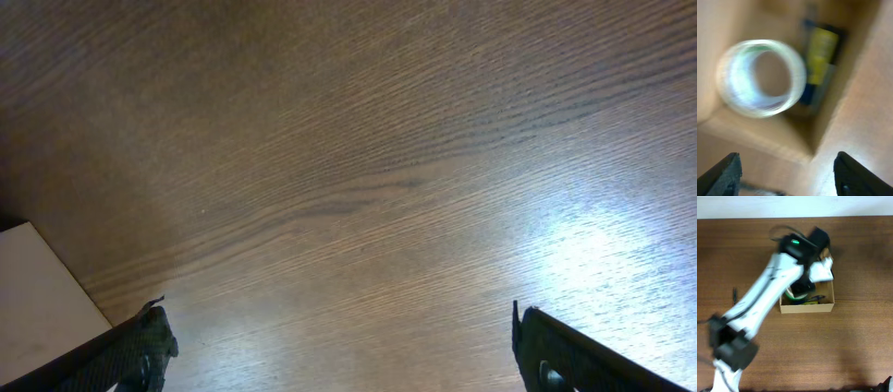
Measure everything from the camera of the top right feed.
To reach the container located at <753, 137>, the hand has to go left.
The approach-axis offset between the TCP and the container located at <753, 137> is 0.089 meters.
